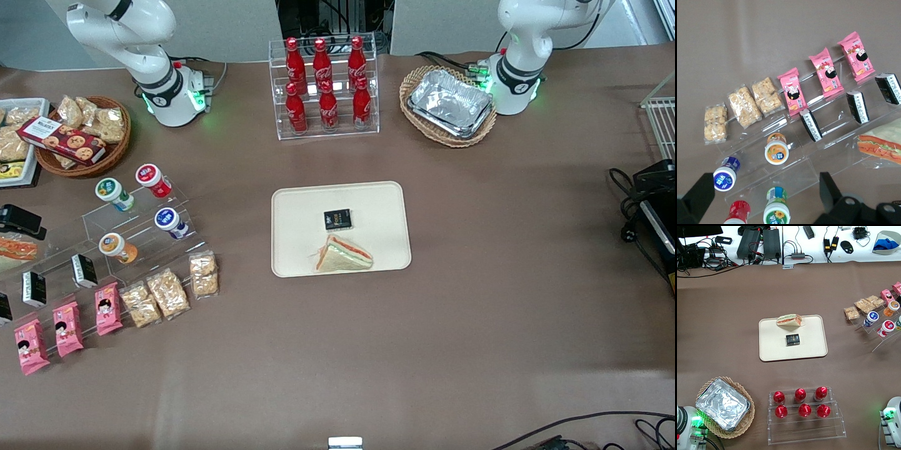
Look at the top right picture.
The end effector points straight at the green gum at (777, 210) after shifting 0 centimetres right and 17 centimetres down.
Depth-wise, along the approach, the green gum at (777, 210) lies in front of the fingers by 19 centimetres.
